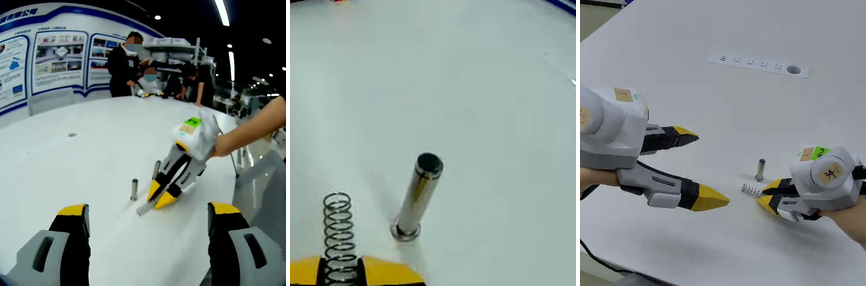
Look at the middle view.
From where the picture was taken, the upright pin located at (417,197) is about 0.110 m away.
Of the spring located at (339,233) and the spot at (509,74), the one in front from the camera's view is the spring located at (339,233).
The spot at (425,90) lies at roughly 0.246 m from the camera.
The camera is separated from the spot at (511,277) by 0.134 m.
The distance from the camera to the spot at (509,144) is 0.217 m.
From the viewpoint of this photo, the spot at (480,183) is 0.179 m away.
In camera coordinates, the spot at (529,254) has a depth of 0.147 m.
The distance between the camera and the spot at (310,284) comes out to 0.075 m.
